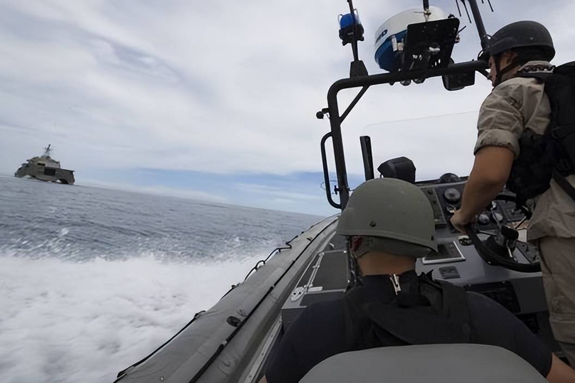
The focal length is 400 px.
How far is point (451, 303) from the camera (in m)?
0.926
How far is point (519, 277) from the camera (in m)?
1.553
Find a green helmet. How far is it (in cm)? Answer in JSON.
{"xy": [390, 217], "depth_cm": 106.4}
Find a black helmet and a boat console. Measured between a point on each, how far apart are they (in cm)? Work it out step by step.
Black helmet: at (520, 39), depth ≈ 144.9 cm
Boat console: at (446, 261), depth ≈ 170.1 cm
Offset across the image ≈ 90.6 cm
Depth offset = 170.1 - 144.9 = 25.2 cm
Straight-line distance = √(offset across the image² + depth offset²) = √(90.6² + 25.2²) = 94.0 cm
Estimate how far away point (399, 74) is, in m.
2.010
